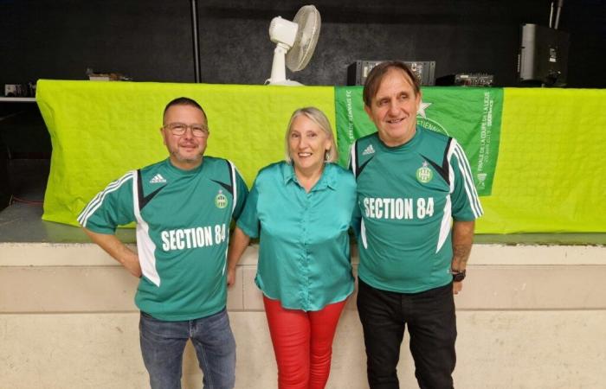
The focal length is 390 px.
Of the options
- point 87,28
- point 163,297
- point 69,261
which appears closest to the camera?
point 163,297

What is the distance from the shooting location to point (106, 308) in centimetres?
171

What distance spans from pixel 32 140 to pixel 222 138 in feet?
14.5

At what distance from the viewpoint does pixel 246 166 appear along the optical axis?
1750 mm

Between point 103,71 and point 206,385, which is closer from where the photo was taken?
point 206,385

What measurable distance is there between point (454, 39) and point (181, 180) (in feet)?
15.3

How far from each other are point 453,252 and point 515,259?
0.52 m

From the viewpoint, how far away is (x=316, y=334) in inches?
54.7

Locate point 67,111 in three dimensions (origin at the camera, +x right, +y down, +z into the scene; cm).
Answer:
(-103, -37, 171)

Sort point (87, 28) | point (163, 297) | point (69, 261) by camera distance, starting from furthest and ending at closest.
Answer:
point (87, 28)
point (69, 261)
point (163, 297)

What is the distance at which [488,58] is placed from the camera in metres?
4.95

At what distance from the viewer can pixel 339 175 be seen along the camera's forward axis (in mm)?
1303

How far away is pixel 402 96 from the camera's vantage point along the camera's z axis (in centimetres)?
118

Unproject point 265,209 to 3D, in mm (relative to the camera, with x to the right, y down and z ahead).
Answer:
(-125, 50, 1295)

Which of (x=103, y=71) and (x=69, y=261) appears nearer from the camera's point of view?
(x=69, y=261)

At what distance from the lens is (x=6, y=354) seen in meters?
1.76

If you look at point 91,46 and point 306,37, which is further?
point 91,46

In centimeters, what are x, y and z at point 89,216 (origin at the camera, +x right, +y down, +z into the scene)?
(-69, 7, 127)

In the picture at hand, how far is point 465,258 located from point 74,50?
5.04 meters

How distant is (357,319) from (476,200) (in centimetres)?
80

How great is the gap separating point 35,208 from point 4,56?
11.8ft

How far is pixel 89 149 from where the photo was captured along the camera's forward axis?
5.70ft

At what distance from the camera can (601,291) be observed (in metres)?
1.80
